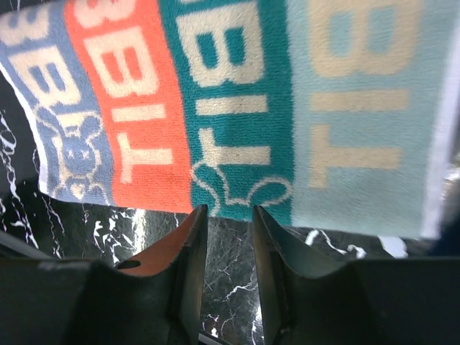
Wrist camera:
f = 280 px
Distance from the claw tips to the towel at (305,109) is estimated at 6.5cm.
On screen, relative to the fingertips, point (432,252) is lower.
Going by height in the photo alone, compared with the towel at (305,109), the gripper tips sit lower.
